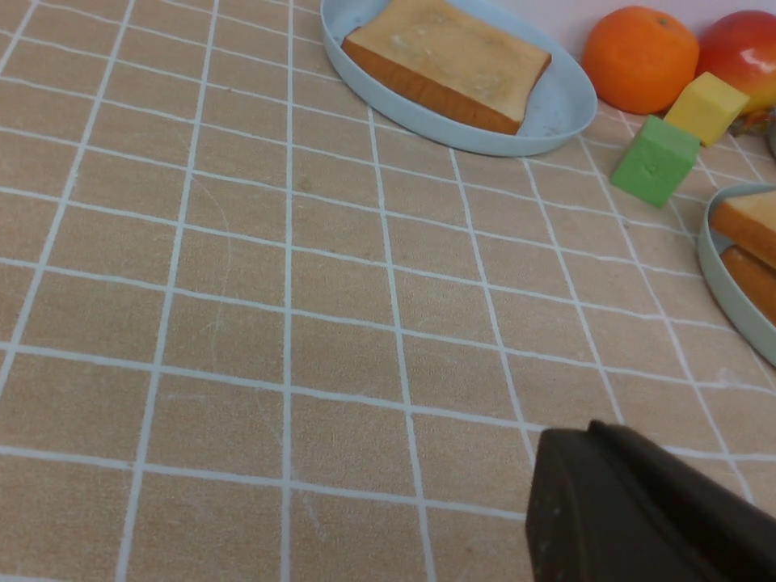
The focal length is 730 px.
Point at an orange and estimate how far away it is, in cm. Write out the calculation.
Position in the image: (640, 55)
Endpoints: (586, 42), (693, 78)
Span in pixels = √((693 - 586)² + (78 - 42)²) = 113 px
Real span ≈ 7.4 cm
Depth = focal length · real span / span in pixels = 730 · 7.4 / 113 = 47.8 cm
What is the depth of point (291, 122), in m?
0.420
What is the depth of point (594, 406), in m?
0.321
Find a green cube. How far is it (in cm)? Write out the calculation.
Position in the image: (658, 160)
Endpoints: (637, 196), (676, 127)
Span in pixels = √((676 - 637)² + (196 - 127)²) = 79 px
Real span ≈ 4.6 cm
Depth = focal length · real span / span in pixels = 730 · 4.6 / 79 = 42.5 cm
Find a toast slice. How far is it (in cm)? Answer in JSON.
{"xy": [461, 67], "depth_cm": 45.0}
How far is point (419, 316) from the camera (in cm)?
33.1
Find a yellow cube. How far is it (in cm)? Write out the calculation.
Position in the image: (708, 106)
Endpoints: (682, 91), (729, 124)
Span in pixels = √((729 - 682)² + (124 - 91)²) = 57 px
Real span ≈ 3.8 cm
Depth = focal length · real span / span in pixels = 730 · 3.8 / 57 = 48.7 cm
